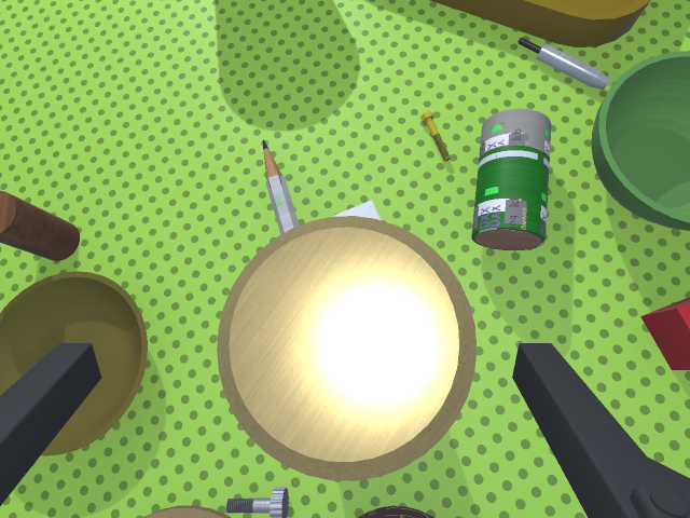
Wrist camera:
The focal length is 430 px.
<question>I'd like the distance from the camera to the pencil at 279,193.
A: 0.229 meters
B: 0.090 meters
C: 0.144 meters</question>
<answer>A</answer>
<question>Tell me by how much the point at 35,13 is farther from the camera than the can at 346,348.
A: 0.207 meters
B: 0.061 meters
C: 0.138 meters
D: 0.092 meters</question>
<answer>A</answer>
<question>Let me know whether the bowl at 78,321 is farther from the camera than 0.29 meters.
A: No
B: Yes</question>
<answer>A</answer>
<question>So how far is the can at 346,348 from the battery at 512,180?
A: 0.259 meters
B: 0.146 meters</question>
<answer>B</answer>
